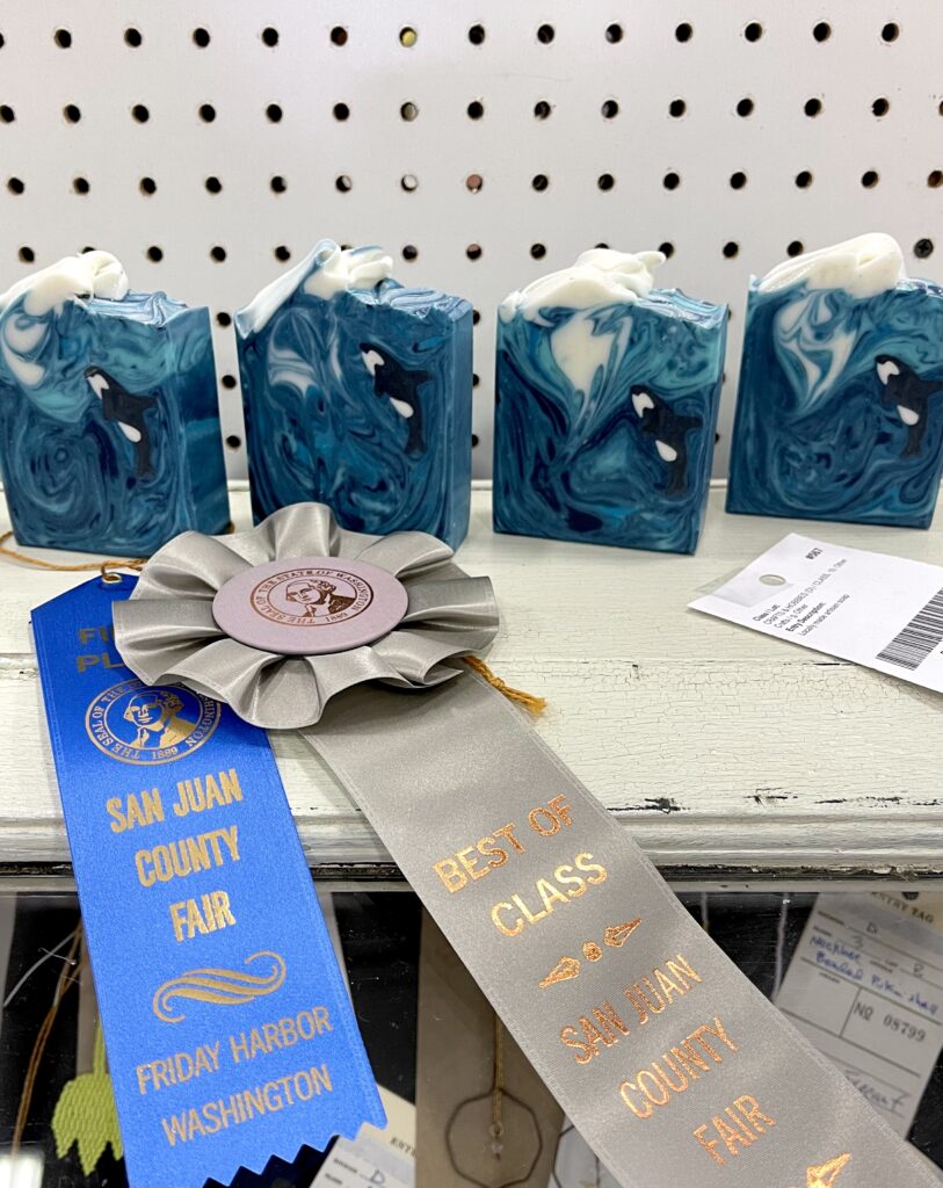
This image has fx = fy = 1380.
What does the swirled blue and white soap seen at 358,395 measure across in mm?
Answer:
66 mm.
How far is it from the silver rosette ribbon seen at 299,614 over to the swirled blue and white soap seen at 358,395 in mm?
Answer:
74 mm.
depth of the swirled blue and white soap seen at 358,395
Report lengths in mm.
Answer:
379 mm.
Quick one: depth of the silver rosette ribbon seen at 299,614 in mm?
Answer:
337 mm.
